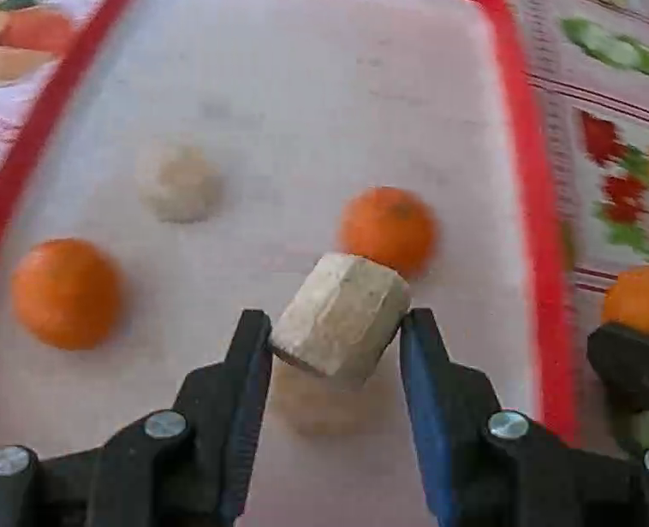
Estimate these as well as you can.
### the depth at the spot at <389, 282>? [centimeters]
approximately 11.5 cm

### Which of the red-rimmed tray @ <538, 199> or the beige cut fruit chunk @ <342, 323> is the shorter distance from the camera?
the beige cut fruit chunk

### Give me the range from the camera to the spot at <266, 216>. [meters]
approximately 0.200 m

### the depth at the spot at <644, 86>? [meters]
approximately 0.281 m

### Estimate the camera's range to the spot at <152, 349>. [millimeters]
approximately 169 mm

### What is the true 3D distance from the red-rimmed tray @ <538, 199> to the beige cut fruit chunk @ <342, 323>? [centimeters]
approximately 12.0 cm

